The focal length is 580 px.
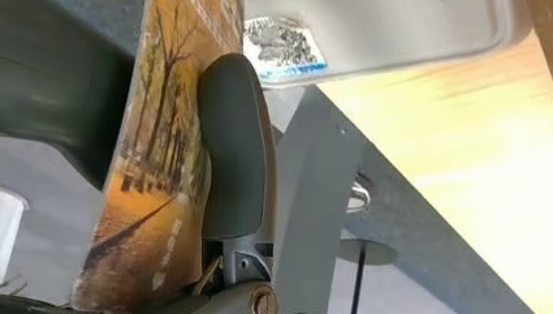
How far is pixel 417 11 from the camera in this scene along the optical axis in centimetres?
15.5

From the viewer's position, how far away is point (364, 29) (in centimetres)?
16.2

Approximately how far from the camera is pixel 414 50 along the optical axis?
168 mm

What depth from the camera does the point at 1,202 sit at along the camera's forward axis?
2.653 metres

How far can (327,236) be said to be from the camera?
1401mm

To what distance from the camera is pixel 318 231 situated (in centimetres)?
137.8

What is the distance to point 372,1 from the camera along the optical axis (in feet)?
0.504

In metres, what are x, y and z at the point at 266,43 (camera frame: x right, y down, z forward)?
(-0.004, -0.033, 0.172)

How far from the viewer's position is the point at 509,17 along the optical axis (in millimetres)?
154

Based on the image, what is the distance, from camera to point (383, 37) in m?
0.164
